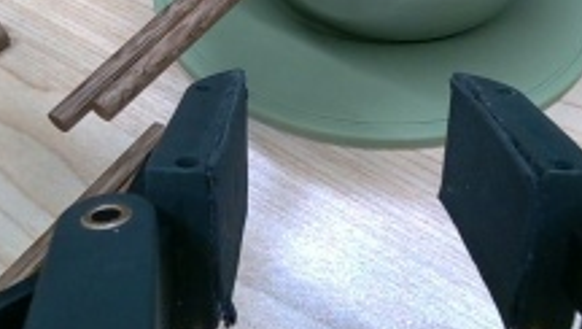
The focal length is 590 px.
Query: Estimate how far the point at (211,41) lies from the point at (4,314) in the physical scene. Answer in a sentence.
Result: Going straight from the point at (4,314) to the point at (211,41) covers 136mm.
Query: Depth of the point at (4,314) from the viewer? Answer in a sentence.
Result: The point at (4,314) appears at a camera distance of 65mm.
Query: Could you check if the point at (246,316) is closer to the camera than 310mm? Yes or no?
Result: Yes.
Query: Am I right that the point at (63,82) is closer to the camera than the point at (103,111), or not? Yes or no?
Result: No.
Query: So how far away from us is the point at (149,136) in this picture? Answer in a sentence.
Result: Relative to the camera, the point at (149,136) sits at a depth of 164mm.
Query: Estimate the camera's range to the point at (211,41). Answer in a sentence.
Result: The camera is separated from the point at (211,41) by 189mm.
